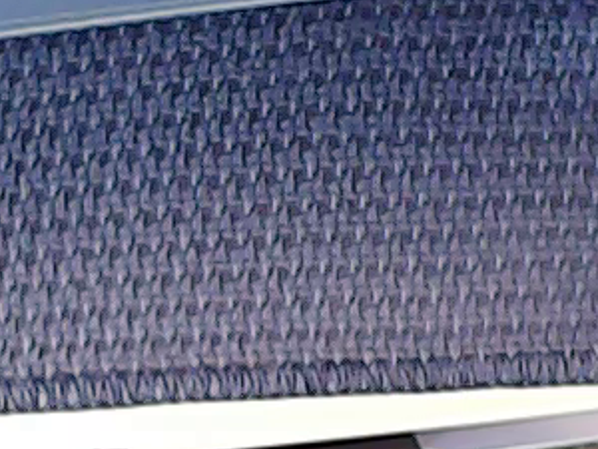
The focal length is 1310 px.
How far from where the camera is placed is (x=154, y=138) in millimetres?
382

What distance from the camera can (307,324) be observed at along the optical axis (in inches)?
15.32

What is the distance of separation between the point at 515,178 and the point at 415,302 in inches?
1.84

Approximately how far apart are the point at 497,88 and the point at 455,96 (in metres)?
0.012

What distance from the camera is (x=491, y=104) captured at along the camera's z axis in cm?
38.2

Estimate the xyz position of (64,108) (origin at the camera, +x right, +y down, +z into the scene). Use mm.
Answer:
(-68, -34, 381)

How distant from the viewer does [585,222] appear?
38.7cm

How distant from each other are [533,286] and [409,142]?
0.186ft

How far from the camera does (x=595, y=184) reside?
38.6 centimetres

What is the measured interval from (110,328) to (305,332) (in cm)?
5.8

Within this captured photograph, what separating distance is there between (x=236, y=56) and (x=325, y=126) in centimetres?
3.3

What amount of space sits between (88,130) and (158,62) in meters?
0.028

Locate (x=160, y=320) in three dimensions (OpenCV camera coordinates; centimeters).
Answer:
(-4.1, 2.8, 38.8)

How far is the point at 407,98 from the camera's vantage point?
381 millimetres

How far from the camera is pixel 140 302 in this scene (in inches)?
15.26

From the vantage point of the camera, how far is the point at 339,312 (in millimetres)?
389

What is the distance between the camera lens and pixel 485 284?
0.389m

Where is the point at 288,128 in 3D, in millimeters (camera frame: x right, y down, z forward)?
(-3, -28, 382)
